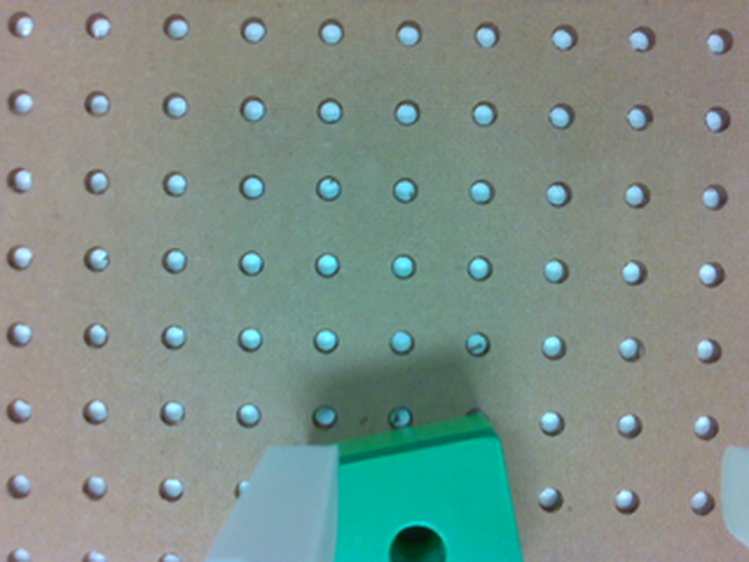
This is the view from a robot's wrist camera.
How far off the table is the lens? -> ~23.8 centimeters
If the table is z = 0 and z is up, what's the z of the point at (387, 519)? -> ~3.1 centimeters
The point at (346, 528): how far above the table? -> ~3.1 centimeters
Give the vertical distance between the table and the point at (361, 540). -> ~3.1 centimeters
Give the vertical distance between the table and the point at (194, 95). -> ~0.0 centimeters
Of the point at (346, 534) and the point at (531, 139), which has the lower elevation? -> the point at (531, 139)
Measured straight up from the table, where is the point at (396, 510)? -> ~3.1 centimeters
